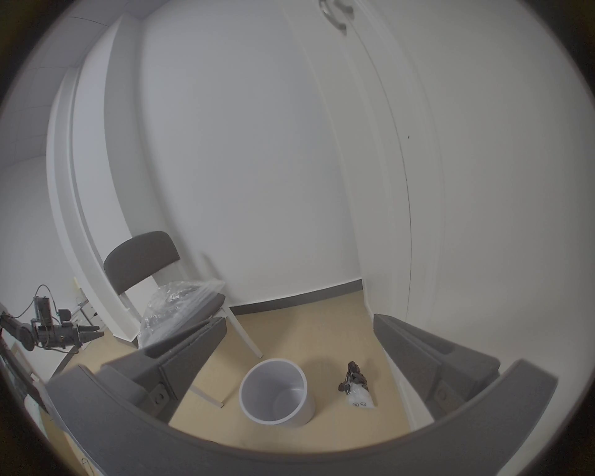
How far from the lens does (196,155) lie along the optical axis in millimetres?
725

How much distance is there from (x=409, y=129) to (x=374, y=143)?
112 millimetres

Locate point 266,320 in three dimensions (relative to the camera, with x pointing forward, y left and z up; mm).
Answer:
(997, 205, -546)

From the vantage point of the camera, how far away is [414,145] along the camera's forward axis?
0.500 ft

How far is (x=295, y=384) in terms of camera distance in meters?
0.516

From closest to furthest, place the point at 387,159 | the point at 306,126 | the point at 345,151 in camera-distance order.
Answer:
the point at 387,159 → the point at 345,151 → the point at 306,126

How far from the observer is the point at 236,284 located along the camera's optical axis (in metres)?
1.005

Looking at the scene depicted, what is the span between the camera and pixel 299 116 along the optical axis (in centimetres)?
65.2

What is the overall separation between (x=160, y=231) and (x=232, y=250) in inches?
16.49

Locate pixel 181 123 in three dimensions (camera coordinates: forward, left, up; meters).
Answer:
(0.653, 0.659, 0.653)

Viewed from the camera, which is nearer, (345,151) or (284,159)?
(345,151)

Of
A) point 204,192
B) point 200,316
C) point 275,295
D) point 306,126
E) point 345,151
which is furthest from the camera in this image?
point 275,295

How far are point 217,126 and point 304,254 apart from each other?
845 millimetres

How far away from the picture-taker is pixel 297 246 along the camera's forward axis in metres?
0.892

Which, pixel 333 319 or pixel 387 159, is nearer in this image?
pixel 387 159

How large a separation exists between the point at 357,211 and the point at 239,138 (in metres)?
0.664

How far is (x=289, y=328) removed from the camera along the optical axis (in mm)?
885

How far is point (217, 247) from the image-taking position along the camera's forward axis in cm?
91.3

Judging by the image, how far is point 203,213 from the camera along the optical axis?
839mm

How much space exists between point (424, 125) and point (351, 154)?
0.954 ft

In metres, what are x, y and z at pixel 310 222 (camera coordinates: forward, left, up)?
(0.842, -0.068, 0.086)

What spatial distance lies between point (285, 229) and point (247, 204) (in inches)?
9.45
